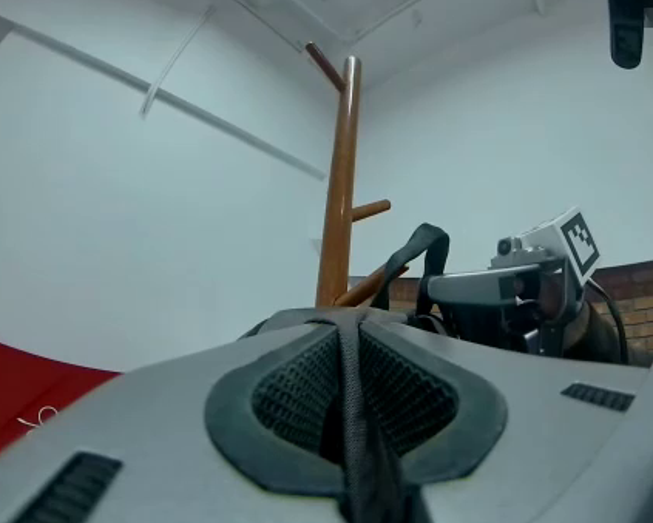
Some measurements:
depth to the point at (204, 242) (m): 1.187
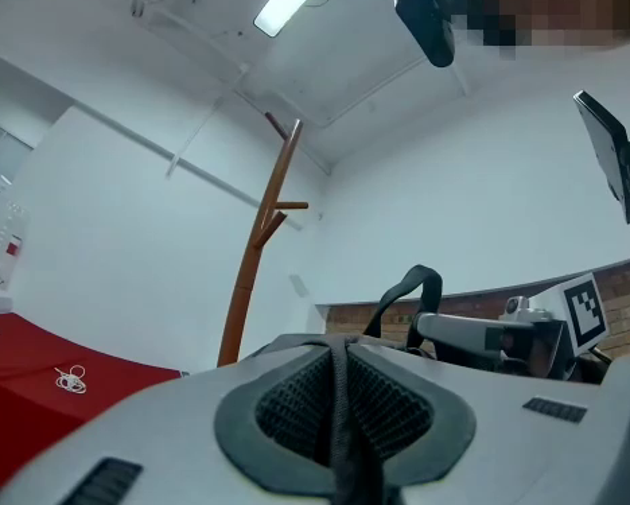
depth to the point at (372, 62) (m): 1.368
